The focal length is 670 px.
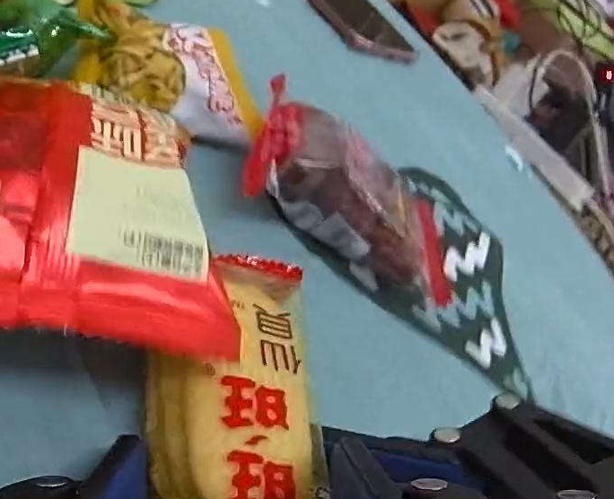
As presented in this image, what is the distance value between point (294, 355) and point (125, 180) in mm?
60

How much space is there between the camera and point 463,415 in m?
0.249

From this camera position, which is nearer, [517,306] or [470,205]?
[517,306]

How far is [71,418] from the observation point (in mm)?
159

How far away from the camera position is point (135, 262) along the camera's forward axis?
5.76 inches

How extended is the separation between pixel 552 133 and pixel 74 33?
652 millimetres

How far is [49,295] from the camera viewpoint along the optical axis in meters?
0.133

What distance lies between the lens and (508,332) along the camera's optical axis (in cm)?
30.8

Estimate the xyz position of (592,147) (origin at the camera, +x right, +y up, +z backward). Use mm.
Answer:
(362, 132, -785)

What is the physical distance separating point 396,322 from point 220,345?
123 mm

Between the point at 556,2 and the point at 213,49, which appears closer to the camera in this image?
the point at 213,49

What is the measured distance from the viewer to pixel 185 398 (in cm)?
15.1

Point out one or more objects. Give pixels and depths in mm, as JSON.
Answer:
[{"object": "yellow cracker packet", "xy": [232, 445], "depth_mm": 146}, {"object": "big red packet", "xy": [44, 221], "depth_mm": 139}]

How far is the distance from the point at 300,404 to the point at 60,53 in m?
0.148

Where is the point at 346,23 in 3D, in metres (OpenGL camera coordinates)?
(0.029, 0.155, -0.440)

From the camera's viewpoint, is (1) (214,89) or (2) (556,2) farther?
(2) (556,2)

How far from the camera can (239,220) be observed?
250 millimetres

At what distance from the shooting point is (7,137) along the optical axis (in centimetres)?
14.5
